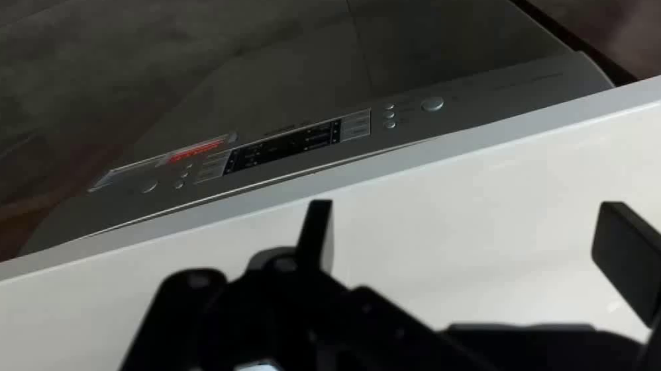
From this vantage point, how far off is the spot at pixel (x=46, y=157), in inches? about 53.7 in
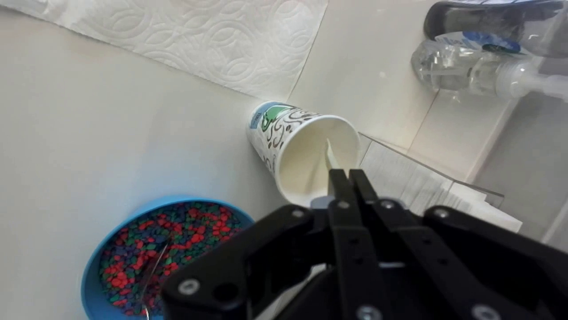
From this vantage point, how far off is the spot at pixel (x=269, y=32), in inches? about 13.0 in
